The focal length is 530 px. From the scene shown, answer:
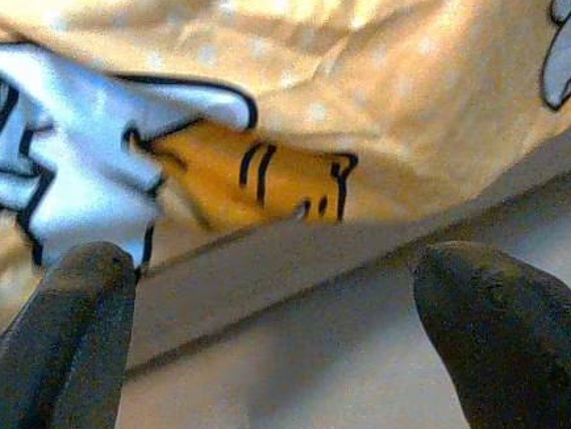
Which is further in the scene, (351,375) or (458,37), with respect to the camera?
(351,375)

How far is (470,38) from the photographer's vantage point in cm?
32.7

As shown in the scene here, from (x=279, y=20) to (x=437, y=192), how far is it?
186 mm

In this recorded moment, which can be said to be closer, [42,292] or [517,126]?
[42,292]

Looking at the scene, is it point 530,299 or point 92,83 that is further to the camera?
point 92,83

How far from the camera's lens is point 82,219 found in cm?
27.4

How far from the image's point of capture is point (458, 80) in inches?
13.54

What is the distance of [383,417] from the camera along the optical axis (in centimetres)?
65.5

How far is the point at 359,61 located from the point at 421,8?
0.043m

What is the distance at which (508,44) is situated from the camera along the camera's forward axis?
13.62 inches

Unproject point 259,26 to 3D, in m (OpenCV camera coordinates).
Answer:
(-0.014, -0.098, 0.280)

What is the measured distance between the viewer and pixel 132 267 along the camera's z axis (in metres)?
0.100

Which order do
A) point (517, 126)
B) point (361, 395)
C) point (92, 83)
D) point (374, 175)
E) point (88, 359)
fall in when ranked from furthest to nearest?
1. point (361, 395)
2. point (517, 126)
3. point (374, 175)
4. point (92, 83)
5. point (88, 359)

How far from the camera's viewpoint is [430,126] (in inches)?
13.93

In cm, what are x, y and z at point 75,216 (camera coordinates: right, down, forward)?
(-11.0, 0.1, 27.2)

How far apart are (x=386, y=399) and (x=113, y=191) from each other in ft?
1.629

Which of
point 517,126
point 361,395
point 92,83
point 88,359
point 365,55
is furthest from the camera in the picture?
point 361,395

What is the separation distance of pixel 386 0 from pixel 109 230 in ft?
0.639

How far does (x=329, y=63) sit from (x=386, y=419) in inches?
19.33

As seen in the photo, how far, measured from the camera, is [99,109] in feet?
0.885

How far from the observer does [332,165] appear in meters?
0.350

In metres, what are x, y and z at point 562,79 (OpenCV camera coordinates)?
(0.203, -0.099, 0.413)

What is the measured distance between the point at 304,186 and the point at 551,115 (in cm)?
21.8
